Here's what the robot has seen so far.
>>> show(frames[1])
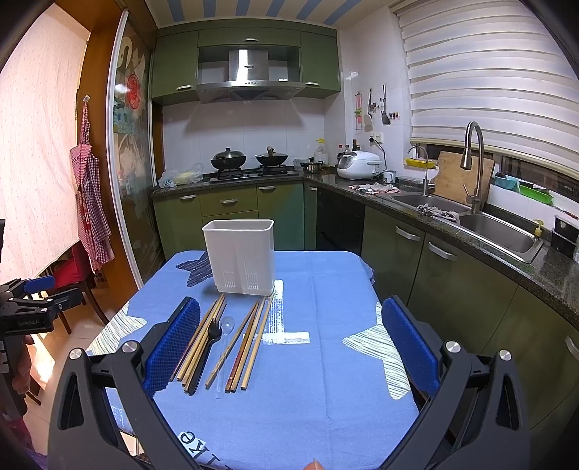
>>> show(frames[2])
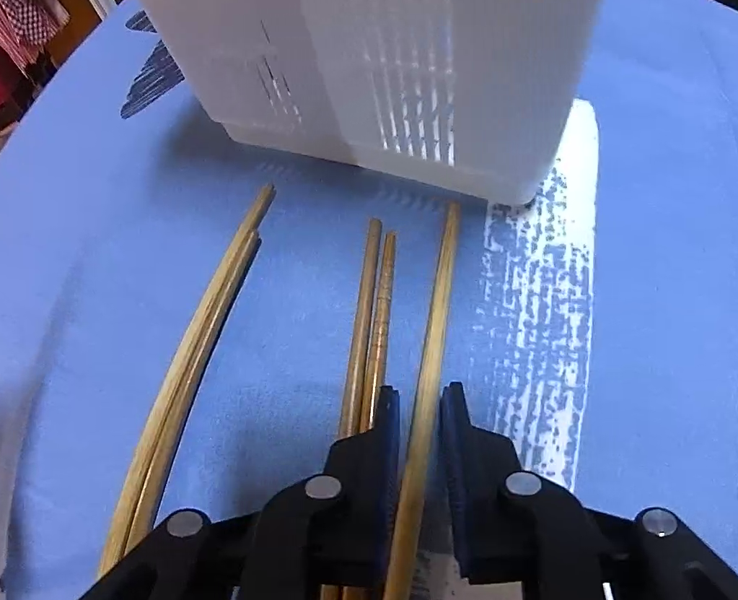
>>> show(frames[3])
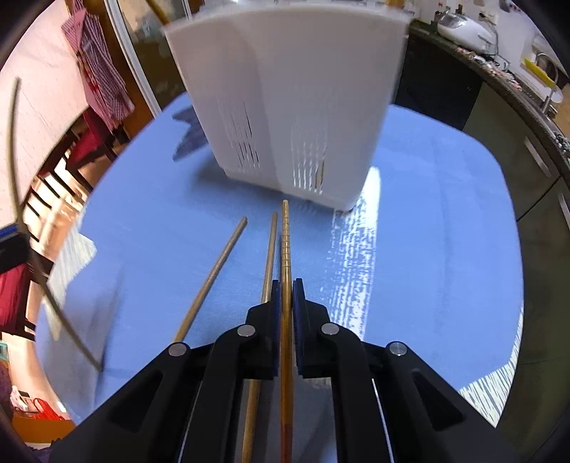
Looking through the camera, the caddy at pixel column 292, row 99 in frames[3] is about 10.4 cm away.
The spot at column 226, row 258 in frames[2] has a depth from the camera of 15.7 cm.
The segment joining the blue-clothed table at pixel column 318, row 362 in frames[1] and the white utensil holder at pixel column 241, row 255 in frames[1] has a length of 25.3 cm.
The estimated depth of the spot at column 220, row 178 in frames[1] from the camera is 179.7 cm.
